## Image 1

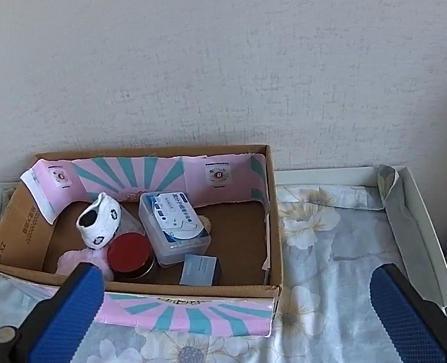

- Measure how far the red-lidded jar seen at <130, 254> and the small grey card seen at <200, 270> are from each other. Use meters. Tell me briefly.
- About 0.084m, straight-line.
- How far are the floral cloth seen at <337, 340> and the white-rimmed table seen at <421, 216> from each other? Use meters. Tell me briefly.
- 0.189m
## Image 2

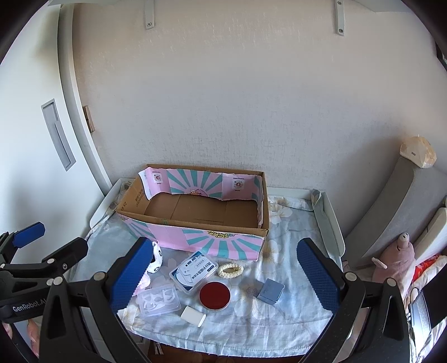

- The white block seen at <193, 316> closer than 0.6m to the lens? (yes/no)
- yes
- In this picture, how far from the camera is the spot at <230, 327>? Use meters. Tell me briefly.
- Somewhere near 0.247m.
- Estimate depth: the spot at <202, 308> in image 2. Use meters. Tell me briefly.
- Around 0.282m.
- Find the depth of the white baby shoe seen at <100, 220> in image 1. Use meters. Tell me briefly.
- I'd estimate 0.354m.
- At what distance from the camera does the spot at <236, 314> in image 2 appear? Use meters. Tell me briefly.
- I'd say 0.269m.
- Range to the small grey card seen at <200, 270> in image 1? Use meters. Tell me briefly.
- Roughly 0.340m.
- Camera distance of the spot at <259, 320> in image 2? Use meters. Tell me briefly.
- I'd estimate 0.252m.
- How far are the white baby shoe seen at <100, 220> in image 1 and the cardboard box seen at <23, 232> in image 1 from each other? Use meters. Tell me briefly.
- Estimated: 0.120m.
